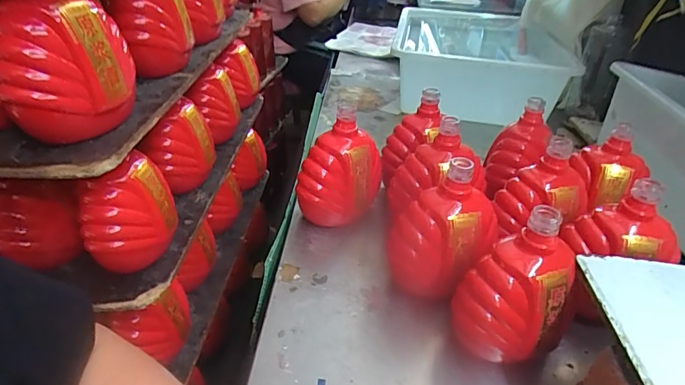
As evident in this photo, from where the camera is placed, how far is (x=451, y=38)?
1273mm

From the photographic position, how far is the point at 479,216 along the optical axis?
471 millimetres

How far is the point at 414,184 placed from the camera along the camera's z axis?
1.883ft

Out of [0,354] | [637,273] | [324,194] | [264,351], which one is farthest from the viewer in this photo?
[324,194]

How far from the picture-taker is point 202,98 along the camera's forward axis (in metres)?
0.693

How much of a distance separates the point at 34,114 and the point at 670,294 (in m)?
0.565

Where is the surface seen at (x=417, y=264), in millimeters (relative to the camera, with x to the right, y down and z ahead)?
(86, 82, 494)

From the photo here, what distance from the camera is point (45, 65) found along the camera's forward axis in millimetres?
360

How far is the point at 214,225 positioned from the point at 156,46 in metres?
0.386

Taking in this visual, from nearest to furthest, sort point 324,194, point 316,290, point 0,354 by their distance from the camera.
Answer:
point 0,354 < point 316,290 < point 324,194

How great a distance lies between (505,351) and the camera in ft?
1.389

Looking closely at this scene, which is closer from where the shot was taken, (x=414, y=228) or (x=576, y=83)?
(x=414, y=228)

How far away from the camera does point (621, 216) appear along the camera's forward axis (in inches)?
18.08

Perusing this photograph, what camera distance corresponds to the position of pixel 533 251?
0.398m

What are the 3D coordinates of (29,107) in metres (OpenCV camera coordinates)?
(-0.265, -0.072, 0.368)

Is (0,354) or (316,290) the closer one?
(0,354)

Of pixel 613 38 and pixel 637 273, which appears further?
pixel 613 38

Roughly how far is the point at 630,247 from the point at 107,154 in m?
0.517

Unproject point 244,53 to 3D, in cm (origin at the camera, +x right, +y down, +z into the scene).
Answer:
(-18.3, -26.0, 80.9)

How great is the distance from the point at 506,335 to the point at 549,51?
0.621 m

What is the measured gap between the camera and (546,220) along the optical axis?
1.287ft

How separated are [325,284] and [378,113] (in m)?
0.512

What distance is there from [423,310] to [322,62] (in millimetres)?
1035
